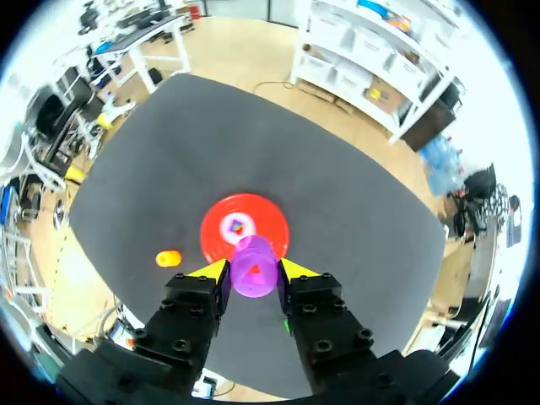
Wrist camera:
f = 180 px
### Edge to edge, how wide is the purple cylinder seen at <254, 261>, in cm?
approx. 2.9 cm

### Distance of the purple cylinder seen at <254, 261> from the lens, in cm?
approx. 10.5 cm

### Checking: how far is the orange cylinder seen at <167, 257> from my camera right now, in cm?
approx. 28.5 cm

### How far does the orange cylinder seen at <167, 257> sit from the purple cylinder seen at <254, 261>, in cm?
approx. 25.5 cm

